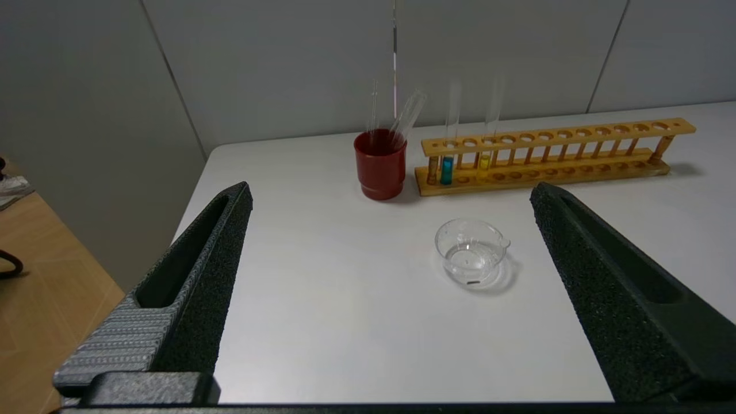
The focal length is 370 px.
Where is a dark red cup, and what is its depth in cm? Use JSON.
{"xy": [379, 158], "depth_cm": 53.7}
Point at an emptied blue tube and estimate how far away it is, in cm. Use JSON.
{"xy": [445, 179], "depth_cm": 58.6}
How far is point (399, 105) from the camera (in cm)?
73.6
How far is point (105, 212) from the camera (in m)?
0.91
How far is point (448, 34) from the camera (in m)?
0.64
